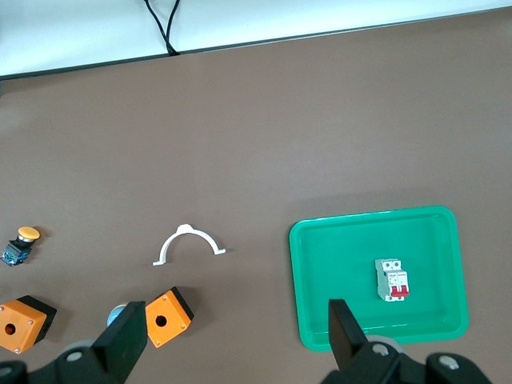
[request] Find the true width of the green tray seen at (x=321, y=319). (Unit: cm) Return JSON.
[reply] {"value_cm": 33.6}
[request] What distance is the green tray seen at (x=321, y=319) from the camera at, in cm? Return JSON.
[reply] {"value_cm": 64.1}
